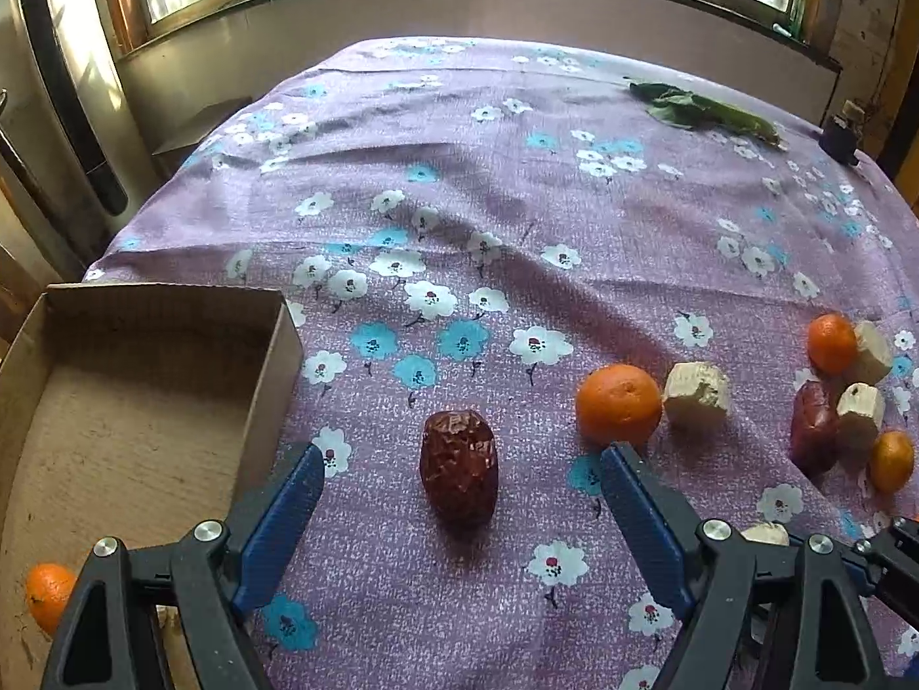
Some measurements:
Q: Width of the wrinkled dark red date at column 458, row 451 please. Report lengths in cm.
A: Around 2.7 cm.
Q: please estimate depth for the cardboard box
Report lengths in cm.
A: Around 15.3 cm.
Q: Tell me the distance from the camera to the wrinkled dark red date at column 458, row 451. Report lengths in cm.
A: Around 13.1 cm.
